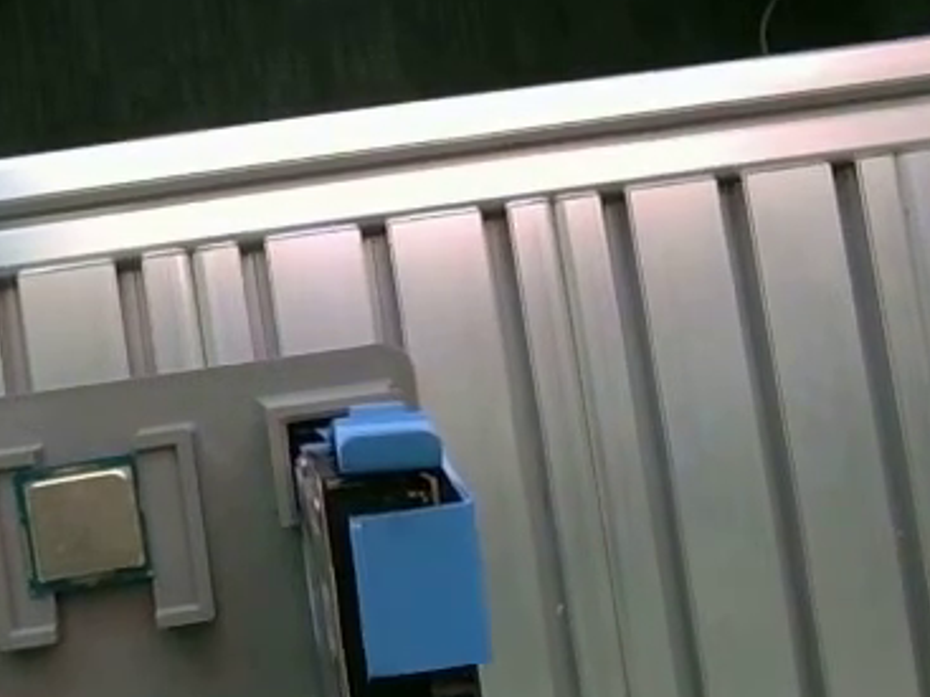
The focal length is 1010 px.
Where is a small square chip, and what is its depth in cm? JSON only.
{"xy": [79, 508], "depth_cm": 29.4}
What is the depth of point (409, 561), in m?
0.162
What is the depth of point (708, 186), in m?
0.329
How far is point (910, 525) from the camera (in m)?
0.325
